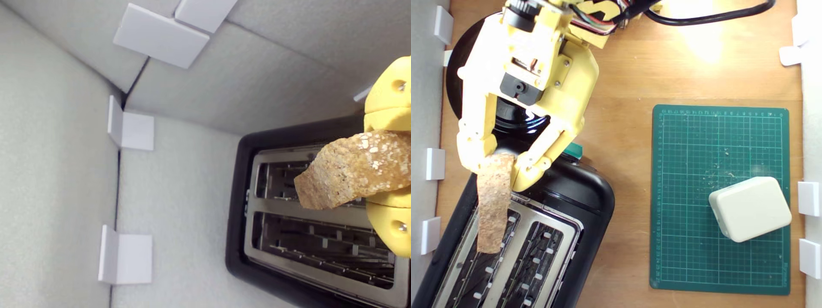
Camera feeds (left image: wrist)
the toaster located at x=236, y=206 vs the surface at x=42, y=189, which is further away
the toaster located at x=236, y=206

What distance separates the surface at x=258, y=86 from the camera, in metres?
0.587m

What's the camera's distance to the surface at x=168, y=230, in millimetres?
551mm

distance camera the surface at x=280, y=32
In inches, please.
19.3in

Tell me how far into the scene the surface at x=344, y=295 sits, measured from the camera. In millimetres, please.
358mm

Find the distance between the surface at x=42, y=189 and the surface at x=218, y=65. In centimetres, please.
33.3cm

